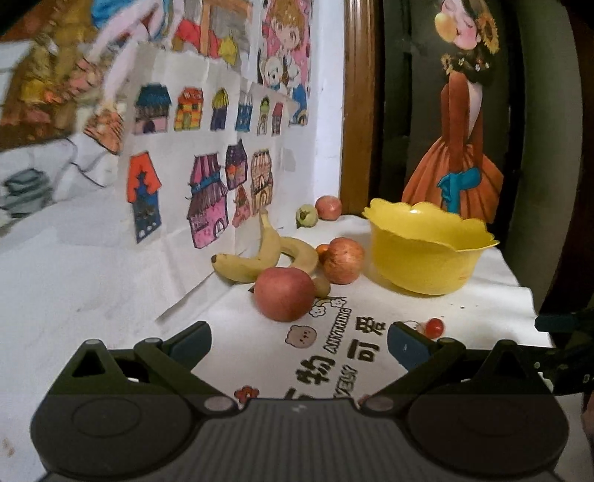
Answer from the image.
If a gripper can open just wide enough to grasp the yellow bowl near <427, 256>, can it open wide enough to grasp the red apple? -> Yes
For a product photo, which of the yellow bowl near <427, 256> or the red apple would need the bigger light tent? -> The yellow bowl
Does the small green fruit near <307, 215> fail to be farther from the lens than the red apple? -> No
